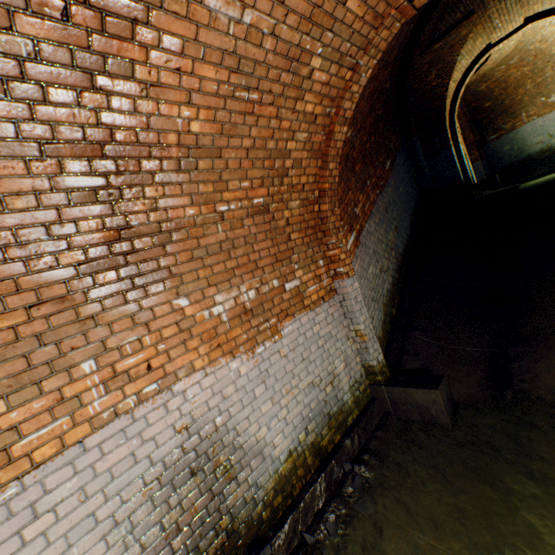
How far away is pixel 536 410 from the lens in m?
3.26

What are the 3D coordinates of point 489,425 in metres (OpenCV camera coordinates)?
(2.55, 1.78, 3.33)

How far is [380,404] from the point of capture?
393 cm

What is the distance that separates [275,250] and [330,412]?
6.87 feet

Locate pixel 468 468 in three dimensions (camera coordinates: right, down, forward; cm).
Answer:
(210, 210, 305)

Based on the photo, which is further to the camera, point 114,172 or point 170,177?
point 170,177

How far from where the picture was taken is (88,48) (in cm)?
149

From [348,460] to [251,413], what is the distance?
149cm

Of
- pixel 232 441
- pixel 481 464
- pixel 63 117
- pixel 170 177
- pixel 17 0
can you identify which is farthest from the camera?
pixel 481 464

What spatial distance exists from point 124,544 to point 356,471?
2.33 metres

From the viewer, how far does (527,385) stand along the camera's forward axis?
137 inches

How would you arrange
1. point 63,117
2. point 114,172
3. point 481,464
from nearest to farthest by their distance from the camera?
point 63,117 → point 114,172 → point 481,464

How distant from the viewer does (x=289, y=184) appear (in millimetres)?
3223

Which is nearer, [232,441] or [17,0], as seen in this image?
[17,0]

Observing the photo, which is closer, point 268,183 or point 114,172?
point 114,172

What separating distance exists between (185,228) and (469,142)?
53.0 feet

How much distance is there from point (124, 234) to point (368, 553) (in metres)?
3.44

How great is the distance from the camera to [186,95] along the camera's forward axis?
198 centimetres

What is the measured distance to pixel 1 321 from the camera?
162 centimetres

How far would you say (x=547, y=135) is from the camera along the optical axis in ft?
38.4

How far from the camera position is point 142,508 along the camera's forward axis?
77.7 inches

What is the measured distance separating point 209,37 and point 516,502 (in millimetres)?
4771

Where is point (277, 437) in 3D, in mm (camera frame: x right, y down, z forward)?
(4, 1634, 2834)
